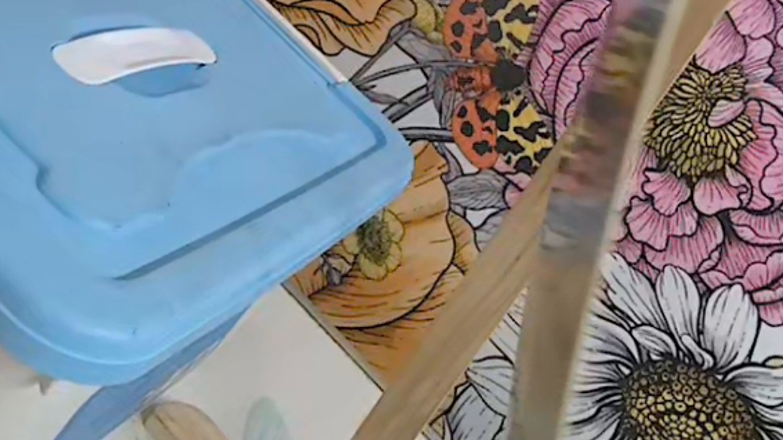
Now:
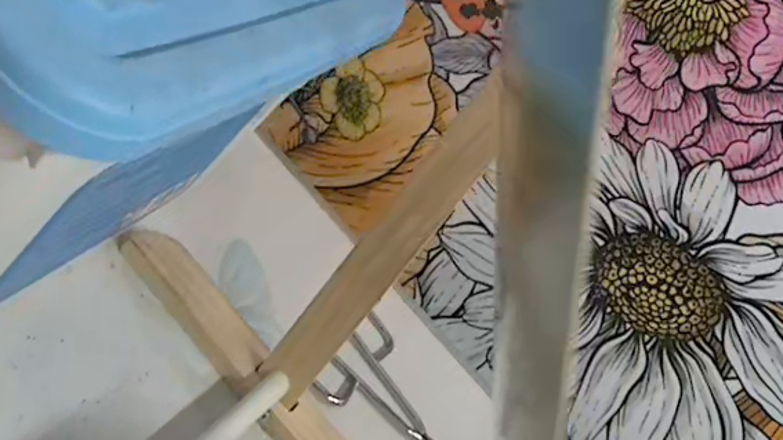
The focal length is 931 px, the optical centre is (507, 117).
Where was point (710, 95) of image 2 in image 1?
[724, 219]
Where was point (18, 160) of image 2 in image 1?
[29, 387]
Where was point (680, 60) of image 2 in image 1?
[691, 185]
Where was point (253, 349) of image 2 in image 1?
out of view
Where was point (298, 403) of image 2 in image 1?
out of view
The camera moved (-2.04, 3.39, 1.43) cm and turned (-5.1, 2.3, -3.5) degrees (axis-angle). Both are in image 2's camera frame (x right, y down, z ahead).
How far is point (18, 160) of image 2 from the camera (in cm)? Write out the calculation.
Same point in image 1: (29, 387)
Lens distortion: small, but non-square pixels can throw off triangulation
Depth ≈ 30.0 cm
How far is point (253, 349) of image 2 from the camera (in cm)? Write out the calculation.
Same point in image 1: out of view, so can't triangulate
Depth ≈ 53.0 cm
